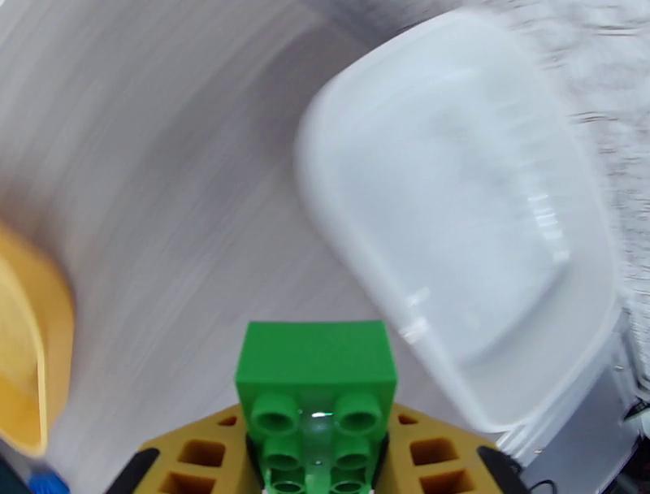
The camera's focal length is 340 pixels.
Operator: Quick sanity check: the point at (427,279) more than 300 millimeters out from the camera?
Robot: No.
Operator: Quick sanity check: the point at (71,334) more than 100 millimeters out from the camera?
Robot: Yes.
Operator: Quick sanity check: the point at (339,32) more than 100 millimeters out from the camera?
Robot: Yes.
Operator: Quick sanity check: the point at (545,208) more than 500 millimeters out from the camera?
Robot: No.
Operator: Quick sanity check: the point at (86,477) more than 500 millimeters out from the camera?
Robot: No.
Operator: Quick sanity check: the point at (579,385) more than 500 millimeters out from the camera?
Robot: No.
